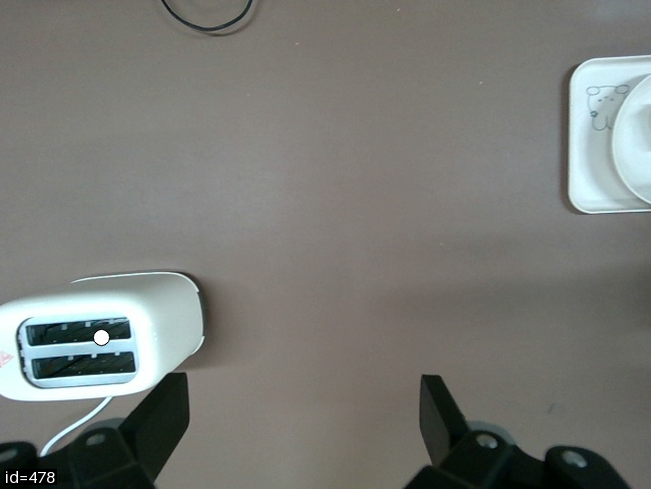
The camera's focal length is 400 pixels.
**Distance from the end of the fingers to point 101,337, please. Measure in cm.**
44.3 cm.

